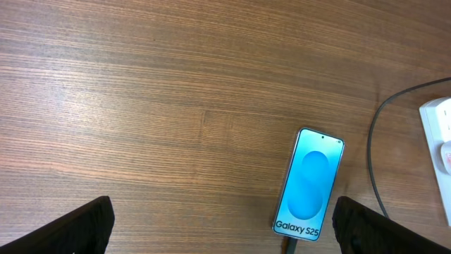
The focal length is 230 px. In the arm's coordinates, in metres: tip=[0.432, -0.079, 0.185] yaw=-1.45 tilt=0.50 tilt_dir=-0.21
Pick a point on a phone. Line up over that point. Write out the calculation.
Phone: pixel (318, 147)
Where the gripper would land: (197, 155)
Gap right in the picture ≈ 0.164 m
Gap up in the picture ≈ 0.010 m
Picture right, in the arm's axes = (cos(yaw), sin(yaw)) = (cos(-1.45), sin(-1.45)) = (0.121, -0.993)
Picture up, in the arm's axes = (-sin(yaw), cos(yaw)) = (0.993, 0.121)
Move = gap right × picture right + gap up × picture up = 0.164 × (0.121, -0.993) + 0.010 × (0.993, 0.121) = (0.030, -0.162) m
Goal = tip + move = (0.432, -0.079) + (0.030, -0.162) = (0.462, -0.241) m
Length of the move = √(0.030² + (-0.162)²) = 0.165 m
Lined up before moving (within 0.02 m)? 0.165 ≥ 0.02, so no
